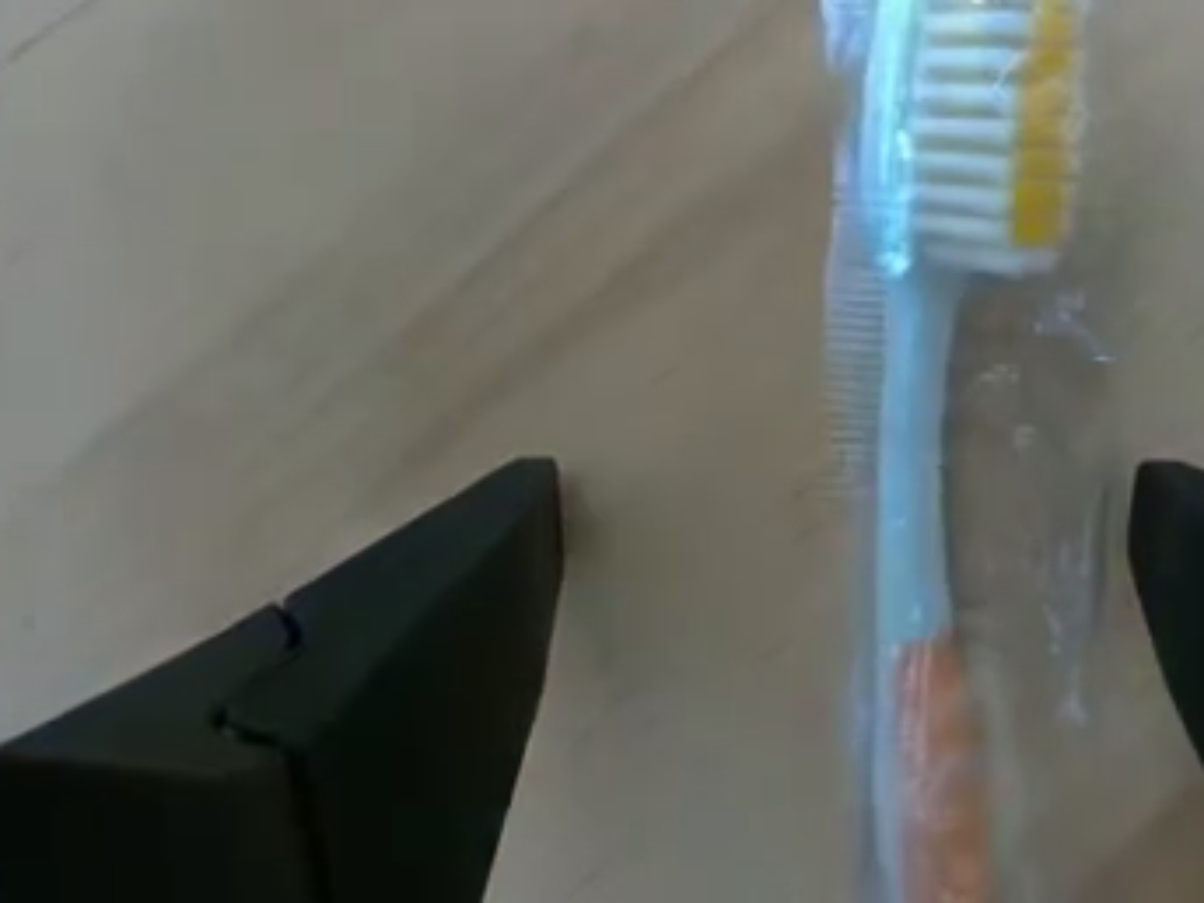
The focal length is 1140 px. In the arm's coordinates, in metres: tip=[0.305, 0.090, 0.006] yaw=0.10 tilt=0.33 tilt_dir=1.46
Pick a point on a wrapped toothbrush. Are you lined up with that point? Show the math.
Wrapped toothbrush: at (943, 281)
Spot straight below the gripper: (843, 517)
Offset right in the picture: about 0.008 m
Offset up in the picture: about 0.022 m
Picture right, in the arm's axes = (cos(yaw), sin(yaw)) = (cos(0.10), sin(0.10)) = (0.995, 0.100)
Picture up, in the arm's axes = (-sin(yaw), cos(yaw)) = (-0.100, 0.995)
Move = offset right * picture right + offset up * picture up = 0.008 * (0.995, 0.100) + 0.022 * (-0.100, 0.995) = (0.006, 0.023) m
Target = tip + move = (0.305, 0.090) + (0.006, 0.023) = (0.311, 0.113) m
Distance to move = sqrt(0.006^2 + 0.023^2) = 0.024 m
Lined up (within 0.02 m)? 0.024 >= 0.02, so no
